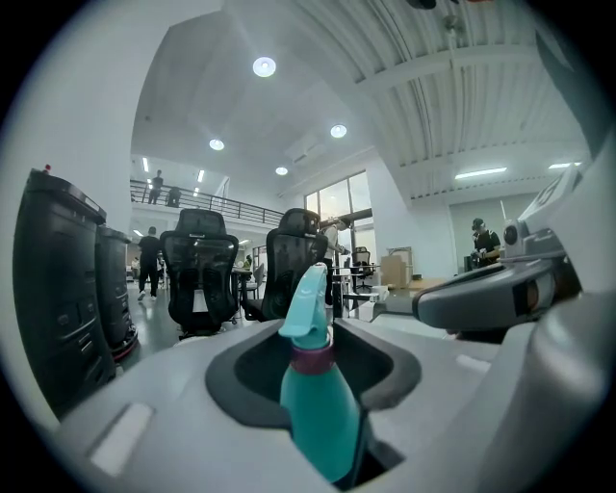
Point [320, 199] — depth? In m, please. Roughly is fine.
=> 6.30 m.
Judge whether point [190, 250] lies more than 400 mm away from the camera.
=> Yep.
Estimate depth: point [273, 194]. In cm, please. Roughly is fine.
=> 678 cm.
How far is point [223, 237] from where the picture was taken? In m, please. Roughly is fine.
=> 0.86 m.
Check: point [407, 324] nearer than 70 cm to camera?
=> Yep.
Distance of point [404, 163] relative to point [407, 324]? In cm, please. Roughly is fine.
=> 298 cm.
